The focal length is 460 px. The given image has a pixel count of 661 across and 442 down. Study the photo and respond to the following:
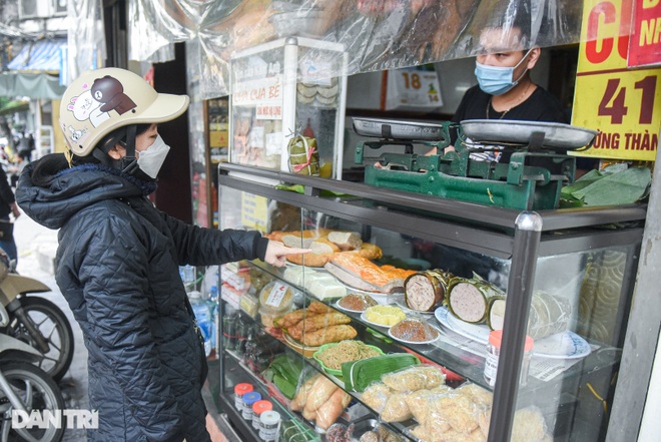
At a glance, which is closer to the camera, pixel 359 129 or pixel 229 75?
pixel 359 129

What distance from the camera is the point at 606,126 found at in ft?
6.61

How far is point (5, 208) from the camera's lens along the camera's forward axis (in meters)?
5.50

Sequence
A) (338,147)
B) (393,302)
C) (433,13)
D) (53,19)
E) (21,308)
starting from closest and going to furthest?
1. (433,13)
2. (393,302)
3. (338,147)
4. (21,308)
5. (53,19)

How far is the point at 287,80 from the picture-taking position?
2.83 meters

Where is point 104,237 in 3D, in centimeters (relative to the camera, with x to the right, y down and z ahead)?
(-85, 6, 171)

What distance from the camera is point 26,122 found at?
29047mm

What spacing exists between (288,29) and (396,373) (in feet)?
6.81

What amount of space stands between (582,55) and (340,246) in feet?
4.99

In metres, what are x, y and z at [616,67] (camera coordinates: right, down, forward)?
(1.22, -0.65, 1.94)

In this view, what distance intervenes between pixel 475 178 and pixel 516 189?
18 centimetres

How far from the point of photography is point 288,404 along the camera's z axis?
2908 mm

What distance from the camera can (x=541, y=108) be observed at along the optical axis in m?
2.55

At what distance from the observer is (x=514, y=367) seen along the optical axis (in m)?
1.36

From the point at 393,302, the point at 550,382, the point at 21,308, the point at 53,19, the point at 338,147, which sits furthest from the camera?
the point at 53,19

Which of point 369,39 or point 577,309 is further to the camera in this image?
point 369,39

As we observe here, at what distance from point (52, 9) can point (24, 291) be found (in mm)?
13110

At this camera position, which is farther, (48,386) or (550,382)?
(48,386)

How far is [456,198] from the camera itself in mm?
1629

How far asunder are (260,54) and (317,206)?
1.40 m

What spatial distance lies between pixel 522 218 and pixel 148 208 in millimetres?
1577

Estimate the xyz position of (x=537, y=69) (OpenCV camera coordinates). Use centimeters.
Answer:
(271, -198, 596)

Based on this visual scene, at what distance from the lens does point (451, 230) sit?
1.51 metres
